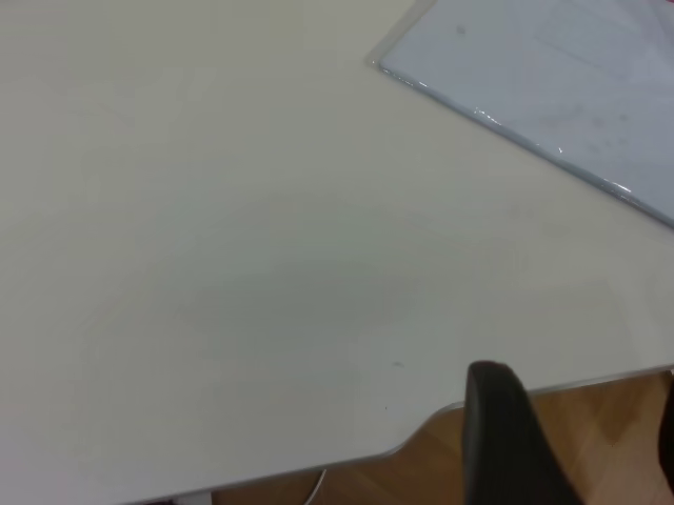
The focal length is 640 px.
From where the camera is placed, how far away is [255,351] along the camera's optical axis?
480mm

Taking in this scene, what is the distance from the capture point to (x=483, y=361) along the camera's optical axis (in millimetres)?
476

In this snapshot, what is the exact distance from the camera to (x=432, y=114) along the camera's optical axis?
577 mm

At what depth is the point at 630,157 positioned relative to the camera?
1.827 ft

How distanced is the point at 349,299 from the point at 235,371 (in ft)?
0.333

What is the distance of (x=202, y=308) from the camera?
494 millimetres

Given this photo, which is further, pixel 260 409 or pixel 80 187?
pixel 80 187

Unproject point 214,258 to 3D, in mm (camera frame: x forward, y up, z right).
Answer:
(513, 2, -103)

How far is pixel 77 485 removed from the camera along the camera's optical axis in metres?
0.437

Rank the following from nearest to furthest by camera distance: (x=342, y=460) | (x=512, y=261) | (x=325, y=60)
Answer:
(x=342, y=460), (x=512, y=261), (x=325, y=60)

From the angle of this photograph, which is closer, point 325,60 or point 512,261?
point 512,261

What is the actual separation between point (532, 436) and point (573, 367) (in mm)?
410

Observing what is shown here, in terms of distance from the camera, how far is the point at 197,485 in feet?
1.438

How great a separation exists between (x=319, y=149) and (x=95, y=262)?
0.675ft

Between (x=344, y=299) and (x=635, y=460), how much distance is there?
1.023m

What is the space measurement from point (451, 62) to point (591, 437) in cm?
95.0

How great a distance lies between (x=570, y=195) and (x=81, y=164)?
1.348ft

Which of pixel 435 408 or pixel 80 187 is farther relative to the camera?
pixel 80 187

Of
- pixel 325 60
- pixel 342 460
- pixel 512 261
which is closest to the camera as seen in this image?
pixel 342 460

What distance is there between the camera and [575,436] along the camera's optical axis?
128.5cm

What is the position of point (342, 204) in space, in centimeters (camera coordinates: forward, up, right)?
(53.6, 4.7, -0.1)

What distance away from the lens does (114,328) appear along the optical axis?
48.6 centimetres

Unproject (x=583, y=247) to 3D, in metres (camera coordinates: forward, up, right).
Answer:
(0.522, 0.010, 0.193)
